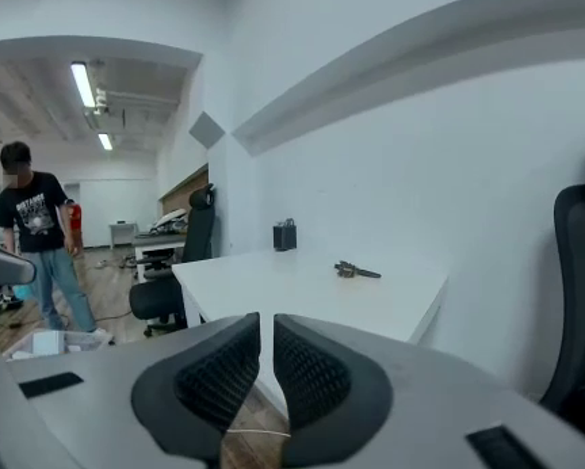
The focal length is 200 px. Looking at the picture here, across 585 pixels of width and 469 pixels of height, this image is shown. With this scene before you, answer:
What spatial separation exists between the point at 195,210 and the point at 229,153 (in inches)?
21.55

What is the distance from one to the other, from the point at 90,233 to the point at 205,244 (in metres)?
5.991

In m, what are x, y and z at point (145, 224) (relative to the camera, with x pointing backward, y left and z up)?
(-5.144, 4.325, 0.218)

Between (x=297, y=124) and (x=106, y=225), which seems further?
(x=106, y=225)

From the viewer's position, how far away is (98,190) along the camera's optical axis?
428.0 cm

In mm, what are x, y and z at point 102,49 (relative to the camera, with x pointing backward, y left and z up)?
(-771, 1405, 1377)

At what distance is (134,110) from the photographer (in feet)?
10.114

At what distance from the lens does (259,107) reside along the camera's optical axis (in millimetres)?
971

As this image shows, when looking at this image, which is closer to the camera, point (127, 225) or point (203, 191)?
point (203, 191)

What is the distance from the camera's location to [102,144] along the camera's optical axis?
4.130 m

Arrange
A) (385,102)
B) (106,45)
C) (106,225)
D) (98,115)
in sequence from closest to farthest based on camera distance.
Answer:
(385,102), (106,45), (98,115), (106,225)

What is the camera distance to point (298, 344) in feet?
0.309

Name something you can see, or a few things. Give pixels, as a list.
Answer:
- standing person [39,236]

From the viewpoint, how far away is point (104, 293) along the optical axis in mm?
2105

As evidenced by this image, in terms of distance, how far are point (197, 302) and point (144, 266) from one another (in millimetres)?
1489

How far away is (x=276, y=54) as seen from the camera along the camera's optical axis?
0.818m

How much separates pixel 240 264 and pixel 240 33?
1609 millimetres

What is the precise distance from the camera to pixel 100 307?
5.764ft
